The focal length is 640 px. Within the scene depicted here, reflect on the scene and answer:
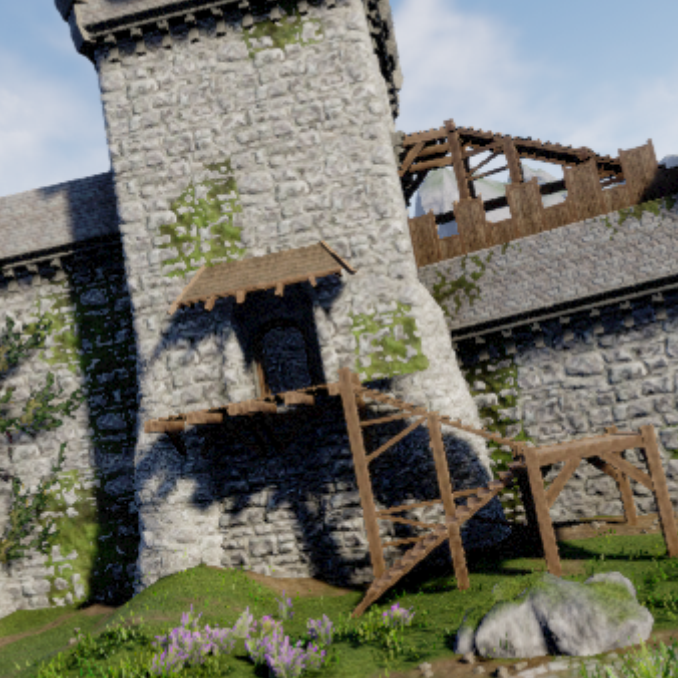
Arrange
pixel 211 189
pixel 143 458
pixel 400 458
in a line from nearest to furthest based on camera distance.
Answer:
1. pixel 400 458
2. pixel 143 458
3. pixel 211 189

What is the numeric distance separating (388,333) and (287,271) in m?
3.86

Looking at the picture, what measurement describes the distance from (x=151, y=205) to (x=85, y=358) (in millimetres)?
7065

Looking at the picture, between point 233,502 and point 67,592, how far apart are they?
28.7 ft

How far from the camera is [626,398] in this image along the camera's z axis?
2043 centimetres

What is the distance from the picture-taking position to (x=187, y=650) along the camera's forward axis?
12982 millimetres

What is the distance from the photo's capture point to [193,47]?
23.9 m

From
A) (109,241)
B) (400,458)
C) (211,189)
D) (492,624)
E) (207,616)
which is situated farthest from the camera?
(109,241)

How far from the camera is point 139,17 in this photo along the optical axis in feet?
78.8

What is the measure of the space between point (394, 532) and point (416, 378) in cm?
492

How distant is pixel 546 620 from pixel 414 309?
11497mm

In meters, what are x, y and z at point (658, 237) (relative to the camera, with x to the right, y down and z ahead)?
(10.38, -3.27, 20.00)

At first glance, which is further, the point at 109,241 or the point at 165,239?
the point at 109,241

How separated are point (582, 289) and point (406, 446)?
7.90m

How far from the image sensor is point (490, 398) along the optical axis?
2244 centimetres

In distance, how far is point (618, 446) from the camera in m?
15.4

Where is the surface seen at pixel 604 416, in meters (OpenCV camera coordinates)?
(8.96, 2.60, 20.68)

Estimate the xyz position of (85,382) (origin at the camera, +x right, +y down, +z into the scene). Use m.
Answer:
(-9.80, 1.74, 26.18)

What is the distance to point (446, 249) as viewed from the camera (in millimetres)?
23810

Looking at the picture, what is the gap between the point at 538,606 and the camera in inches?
463

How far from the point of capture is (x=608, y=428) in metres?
19.1

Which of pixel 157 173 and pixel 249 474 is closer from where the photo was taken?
pixel 249 474

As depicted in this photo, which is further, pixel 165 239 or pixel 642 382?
pixel 165 239
